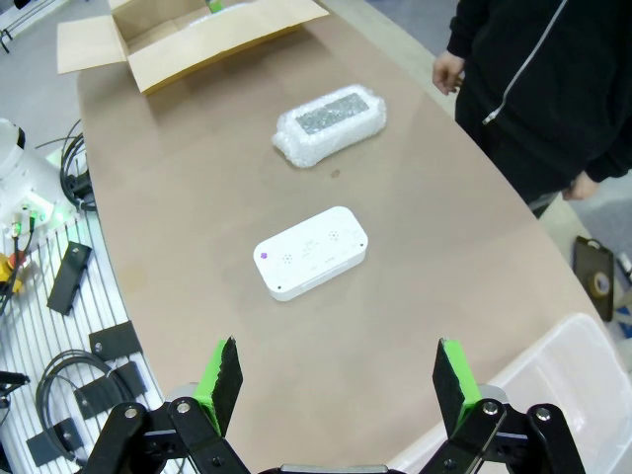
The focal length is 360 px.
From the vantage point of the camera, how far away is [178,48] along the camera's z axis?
0.501 meters

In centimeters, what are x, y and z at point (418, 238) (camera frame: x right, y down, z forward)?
(14.1, -1.0, 48.7)

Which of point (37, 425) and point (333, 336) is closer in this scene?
point (333, 336)

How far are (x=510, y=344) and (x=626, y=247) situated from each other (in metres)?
1.745

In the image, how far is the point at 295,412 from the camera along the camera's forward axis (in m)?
0.404

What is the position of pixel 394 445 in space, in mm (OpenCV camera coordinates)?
(95, 245, 385)

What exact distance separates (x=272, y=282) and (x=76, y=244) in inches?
19.58

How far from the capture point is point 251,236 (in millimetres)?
491

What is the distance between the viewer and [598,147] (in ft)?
1.548

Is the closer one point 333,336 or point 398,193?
point 333,336

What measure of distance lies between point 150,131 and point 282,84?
0.251 meters

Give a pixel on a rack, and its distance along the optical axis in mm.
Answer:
[87, 237], 656 mm

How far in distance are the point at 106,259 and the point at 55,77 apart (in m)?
2.502

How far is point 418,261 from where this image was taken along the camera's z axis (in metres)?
0.475

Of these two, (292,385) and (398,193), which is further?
(398,193)

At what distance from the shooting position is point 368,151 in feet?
1.777

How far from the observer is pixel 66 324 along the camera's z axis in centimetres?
58.4

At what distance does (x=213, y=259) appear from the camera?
1.570ft
